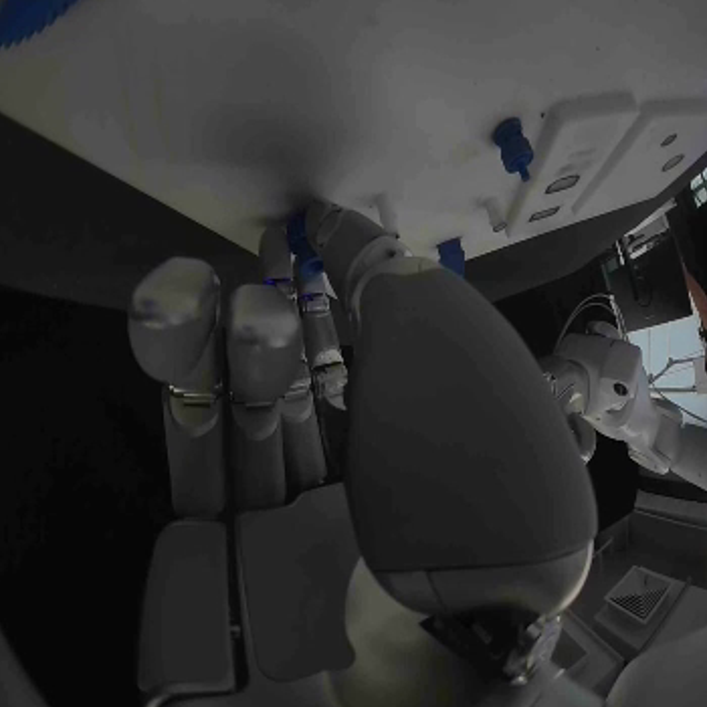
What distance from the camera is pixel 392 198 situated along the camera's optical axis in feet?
0.413

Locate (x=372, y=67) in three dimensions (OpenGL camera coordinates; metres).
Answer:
(0.004, 0.065, -0.060)

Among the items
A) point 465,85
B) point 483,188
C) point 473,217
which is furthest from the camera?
point 473,217

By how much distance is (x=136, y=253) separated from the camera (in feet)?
0.359

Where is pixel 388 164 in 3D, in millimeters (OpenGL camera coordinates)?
(14, 63, -101)

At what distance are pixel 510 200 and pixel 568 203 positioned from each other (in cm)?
5.8

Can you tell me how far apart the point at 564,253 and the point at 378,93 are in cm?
40.6

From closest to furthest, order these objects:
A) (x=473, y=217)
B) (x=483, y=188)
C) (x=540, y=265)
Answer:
(x=483, y=188) < (x=473, y=217) < (x=540, y=265)

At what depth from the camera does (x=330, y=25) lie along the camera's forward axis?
0.153 feet

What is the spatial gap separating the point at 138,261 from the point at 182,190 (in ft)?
0.200

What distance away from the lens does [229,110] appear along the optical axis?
0.201 feet

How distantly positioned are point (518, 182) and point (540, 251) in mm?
212

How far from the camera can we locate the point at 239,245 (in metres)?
0.136

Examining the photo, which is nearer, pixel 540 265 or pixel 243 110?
pixel 243 110

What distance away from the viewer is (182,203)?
88mm

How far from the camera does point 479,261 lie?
268 mm

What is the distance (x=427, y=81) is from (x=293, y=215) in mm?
75

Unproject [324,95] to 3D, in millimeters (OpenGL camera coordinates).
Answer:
(-10, 61, -66)

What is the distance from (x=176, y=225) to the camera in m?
0.103

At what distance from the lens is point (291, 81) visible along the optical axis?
0.059 meters

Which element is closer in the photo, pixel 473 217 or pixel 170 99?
pixel 170 99

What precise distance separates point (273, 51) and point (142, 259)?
0.114 meters
